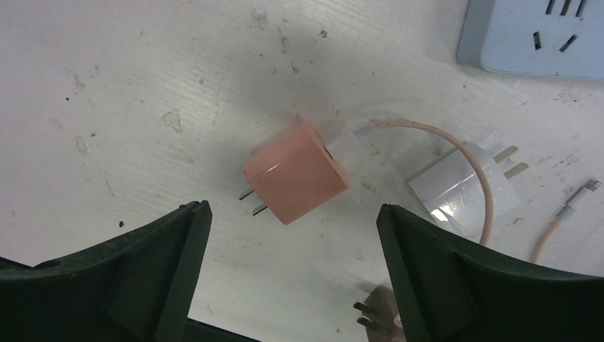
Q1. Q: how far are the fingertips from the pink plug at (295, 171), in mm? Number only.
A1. 20

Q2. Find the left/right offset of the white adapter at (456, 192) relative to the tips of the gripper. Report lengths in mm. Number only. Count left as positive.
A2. -87

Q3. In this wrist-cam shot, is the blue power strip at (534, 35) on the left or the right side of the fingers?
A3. right

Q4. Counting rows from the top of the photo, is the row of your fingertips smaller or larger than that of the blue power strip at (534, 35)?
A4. larger

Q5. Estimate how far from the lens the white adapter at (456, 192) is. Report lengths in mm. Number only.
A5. 164

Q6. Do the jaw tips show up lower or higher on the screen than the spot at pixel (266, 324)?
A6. higher

